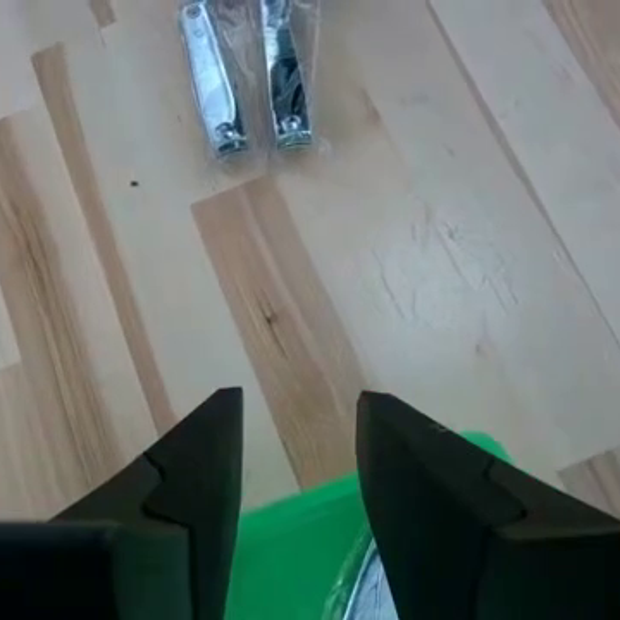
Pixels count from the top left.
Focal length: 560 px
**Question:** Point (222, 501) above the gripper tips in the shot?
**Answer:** no

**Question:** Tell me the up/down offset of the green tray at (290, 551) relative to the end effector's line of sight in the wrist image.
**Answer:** down by 3.8 in

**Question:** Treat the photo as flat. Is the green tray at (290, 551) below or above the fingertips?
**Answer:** below

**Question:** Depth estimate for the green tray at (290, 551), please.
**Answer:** 8.0 in

